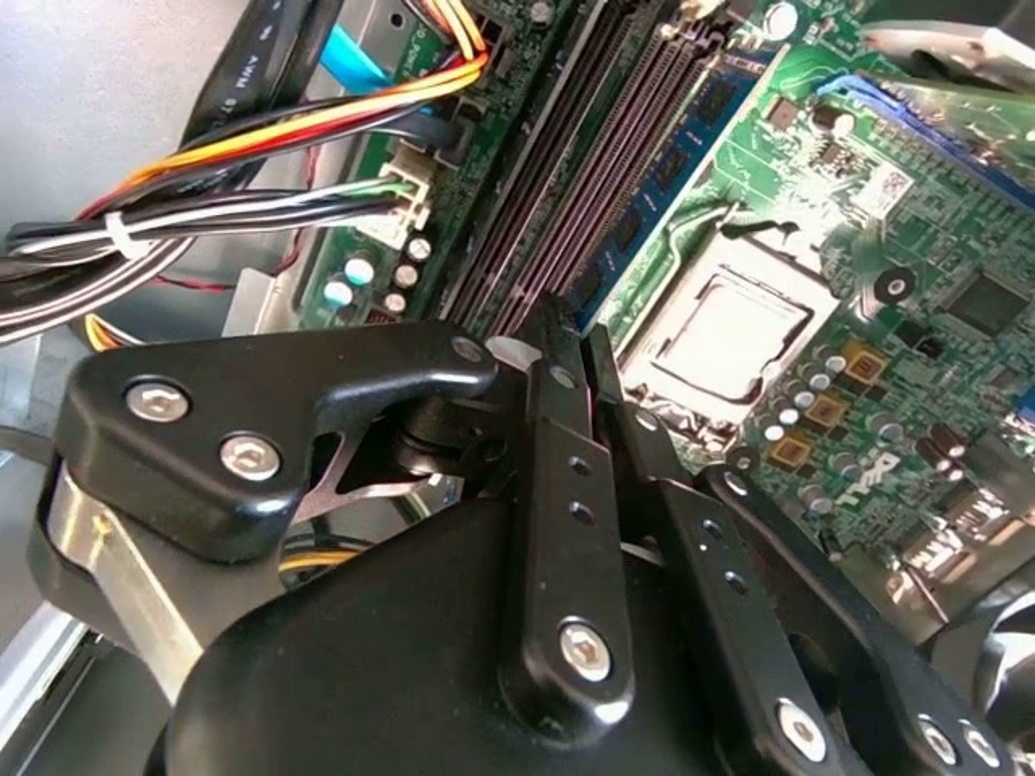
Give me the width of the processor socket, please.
Approx. 2.2 inches
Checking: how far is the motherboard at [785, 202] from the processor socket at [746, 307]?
Approx. 1.2 inches
